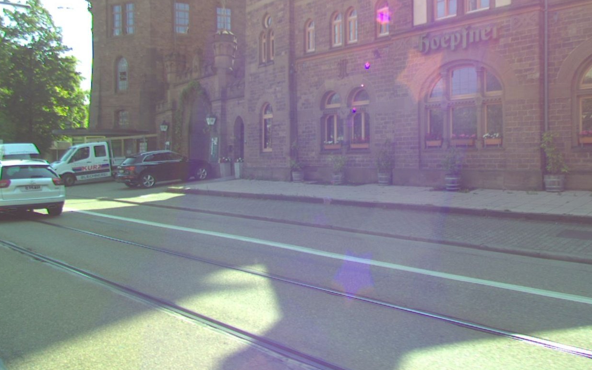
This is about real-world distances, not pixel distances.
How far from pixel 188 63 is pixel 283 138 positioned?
16990 mm

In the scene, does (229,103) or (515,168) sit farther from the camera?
(229,103)

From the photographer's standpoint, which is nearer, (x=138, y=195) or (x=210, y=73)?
(x=138, y=195)

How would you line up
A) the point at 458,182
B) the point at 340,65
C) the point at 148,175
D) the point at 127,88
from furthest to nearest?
the point at 127,88 → the point at 148,175 → the point at 340,65 → the point at 458,182

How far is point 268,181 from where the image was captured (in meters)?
21.3

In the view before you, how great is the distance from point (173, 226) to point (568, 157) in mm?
10628

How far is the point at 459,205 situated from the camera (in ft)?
37.7

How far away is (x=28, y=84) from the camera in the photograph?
2332 inches

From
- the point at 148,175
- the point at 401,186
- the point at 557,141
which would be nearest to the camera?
the point at 557,141

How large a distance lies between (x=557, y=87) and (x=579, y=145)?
1.72 metres

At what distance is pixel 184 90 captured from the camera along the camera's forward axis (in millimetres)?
29079

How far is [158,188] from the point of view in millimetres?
22854

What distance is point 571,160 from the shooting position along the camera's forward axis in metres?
12.8

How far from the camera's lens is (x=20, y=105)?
188 feet

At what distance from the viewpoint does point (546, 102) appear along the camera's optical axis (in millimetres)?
13052

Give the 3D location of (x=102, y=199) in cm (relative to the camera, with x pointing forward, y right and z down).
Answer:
(1915, -741, 49)

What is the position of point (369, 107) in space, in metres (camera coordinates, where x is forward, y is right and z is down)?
(17.80, 2.78, -2.83)

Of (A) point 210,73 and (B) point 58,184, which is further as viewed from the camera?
(A) point 210,73

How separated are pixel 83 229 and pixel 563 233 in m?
9.78

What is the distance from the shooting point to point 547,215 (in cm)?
964

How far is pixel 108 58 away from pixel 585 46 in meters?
31.8

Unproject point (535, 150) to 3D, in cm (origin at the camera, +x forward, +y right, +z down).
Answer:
(1309, 681, -94)

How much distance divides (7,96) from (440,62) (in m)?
59.5
